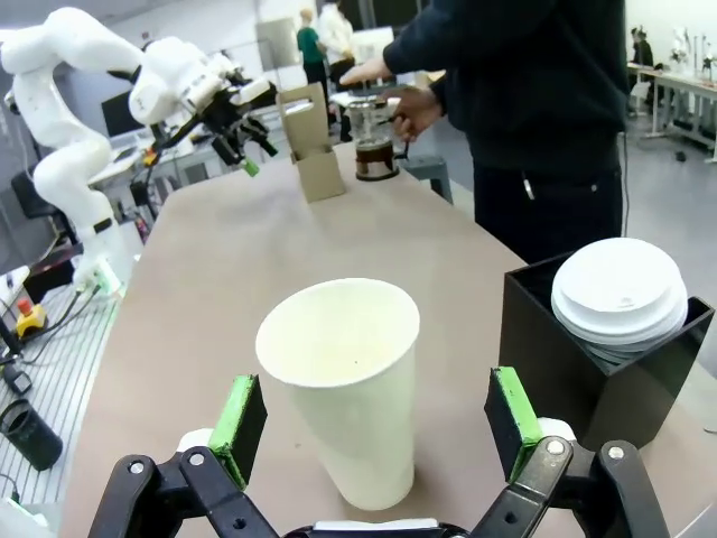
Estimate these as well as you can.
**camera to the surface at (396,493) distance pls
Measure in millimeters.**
Roughly 267mm.

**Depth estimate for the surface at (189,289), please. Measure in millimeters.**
Roughly 609mm.

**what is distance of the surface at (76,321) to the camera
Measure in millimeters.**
Roughly 861mm.

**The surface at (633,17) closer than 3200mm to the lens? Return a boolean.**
False

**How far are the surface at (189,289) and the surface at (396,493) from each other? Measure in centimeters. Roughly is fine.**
Roughly 47cm.

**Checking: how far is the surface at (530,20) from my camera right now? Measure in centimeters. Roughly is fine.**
Roughly 45cm.

